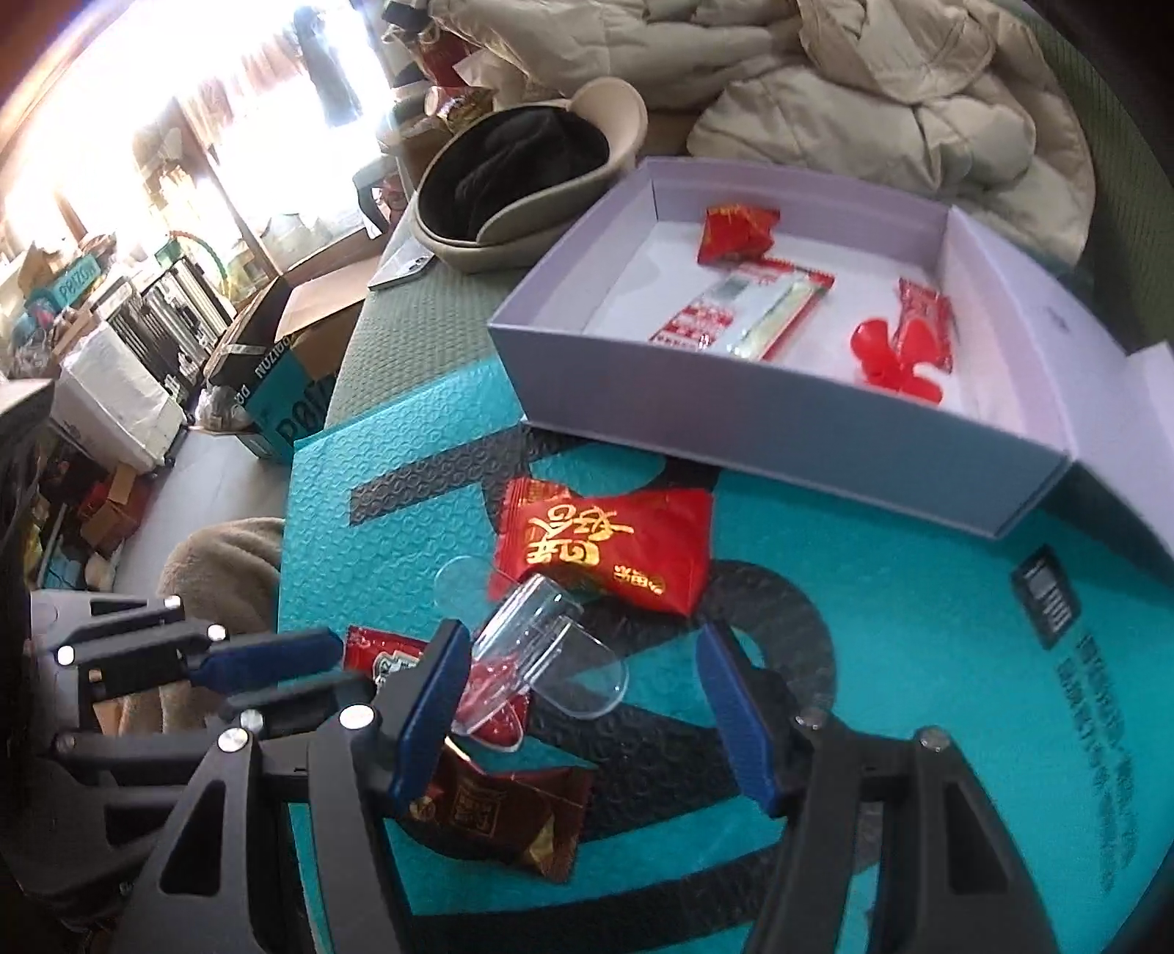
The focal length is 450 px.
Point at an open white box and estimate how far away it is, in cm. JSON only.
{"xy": [771, 434], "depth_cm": 14.4}
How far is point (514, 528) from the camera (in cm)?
16.9
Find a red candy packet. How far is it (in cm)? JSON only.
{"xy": [606, 547], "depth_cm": 14.7}
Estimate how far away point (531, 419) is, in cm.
19.9
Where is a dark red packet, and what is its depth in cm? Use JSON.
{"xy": [500, 815], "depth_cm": 11.4}
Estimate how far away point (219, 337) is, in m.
1.585
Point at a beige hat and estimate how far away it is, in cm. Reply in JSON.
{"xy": [522, 177], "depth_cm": 29.1}
